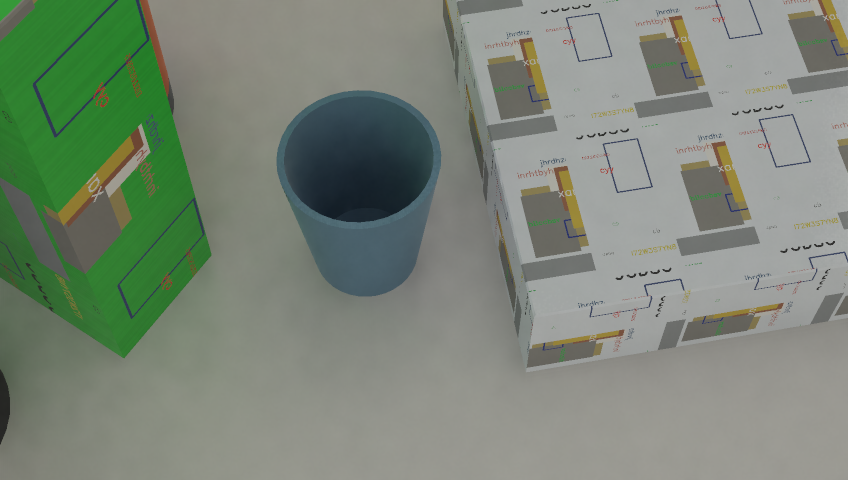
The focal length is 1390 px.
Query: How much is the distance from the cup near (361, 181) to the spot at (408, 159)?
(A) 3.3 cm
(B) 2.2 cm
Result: A
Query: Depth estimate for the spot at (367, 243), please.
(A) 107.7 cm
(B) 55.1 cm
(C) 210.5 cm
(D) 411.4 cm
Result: B
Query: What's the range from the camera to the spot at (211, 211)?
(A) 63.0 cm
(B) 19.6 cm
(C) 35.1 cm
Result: A
